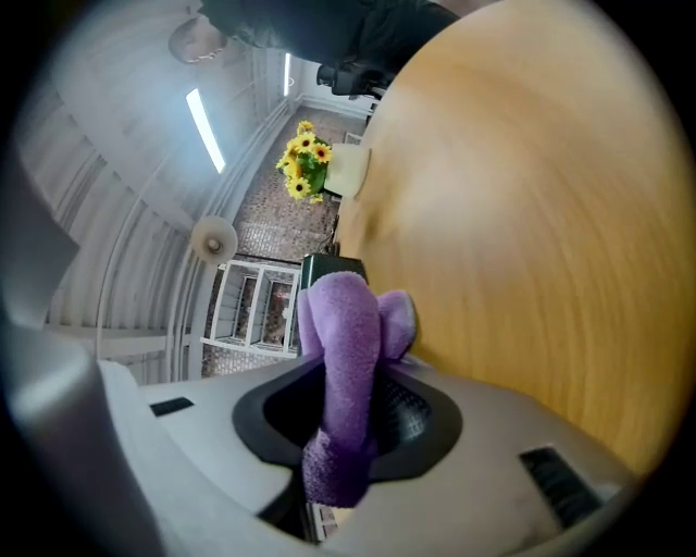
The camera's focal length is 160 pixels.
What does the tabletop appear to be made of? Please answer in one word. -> Wood
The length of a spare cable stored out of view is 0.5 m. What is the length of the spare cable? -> The spare cable is 0.5 m long.
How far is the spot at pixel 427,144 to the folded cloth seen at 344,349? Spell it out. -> one hundred sixty-four millimetres
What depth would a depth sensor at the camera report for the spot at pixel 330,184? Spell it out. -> three hundred twenty-three millimetres
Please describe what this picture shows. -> A gripper holds a purple cloth beside a wooden table on which a pot of yellow flowers stands, in a room with a brick wall and a white ceiling.
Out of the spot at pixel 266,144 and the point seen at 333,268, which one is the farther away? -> the spot at pixel 266,144
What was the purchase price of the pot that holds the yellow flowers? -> The price of the pot cannot be determined from the photo.
